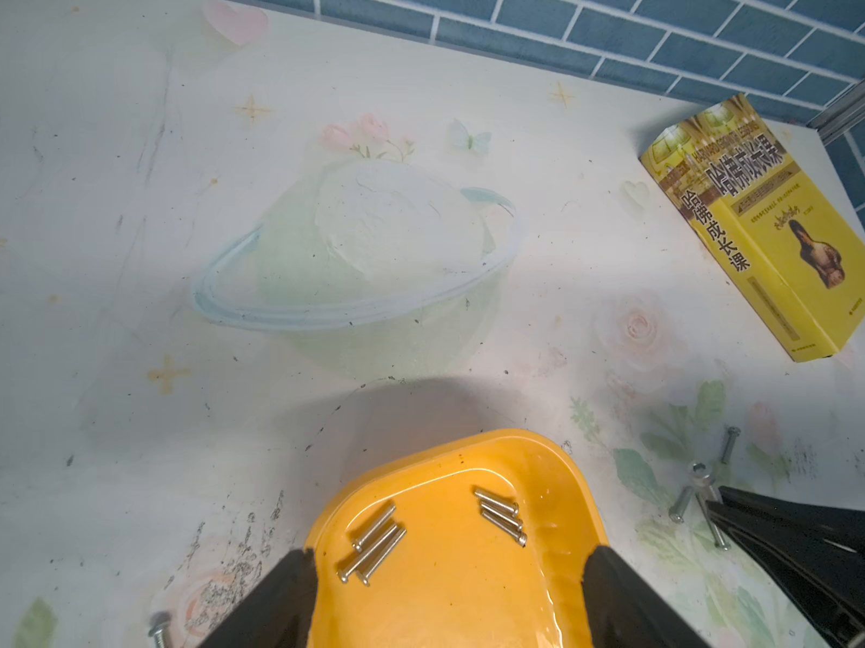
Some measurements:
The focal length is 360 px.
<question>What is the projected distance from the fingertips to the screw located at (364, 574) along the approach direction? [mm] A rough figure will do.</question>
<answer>80 mm</answer>
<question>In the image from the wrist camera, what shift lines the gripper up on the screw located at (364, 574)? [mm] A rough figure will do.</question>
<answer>left by 52 mm, down by 133 mm</answer>
